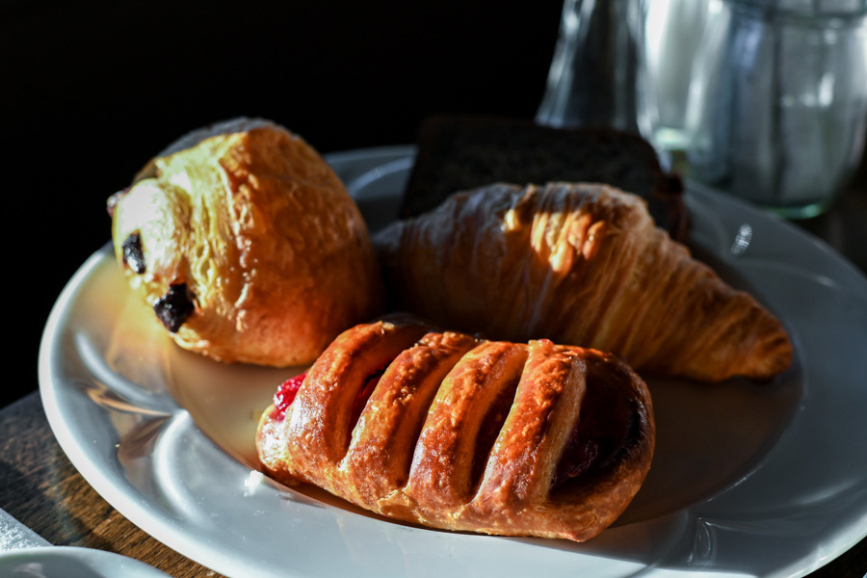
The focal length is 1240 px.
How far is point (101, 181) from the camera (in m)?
0.58
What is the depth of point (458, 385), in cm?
32.3
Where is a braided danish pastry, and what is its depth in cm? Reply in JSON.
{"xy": [464, 431], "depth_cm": 31.6}
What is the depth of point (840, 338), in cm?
39.7
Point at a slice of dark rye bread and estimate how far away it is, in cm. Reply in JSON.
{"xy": [538, 164], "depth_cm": 46.1}
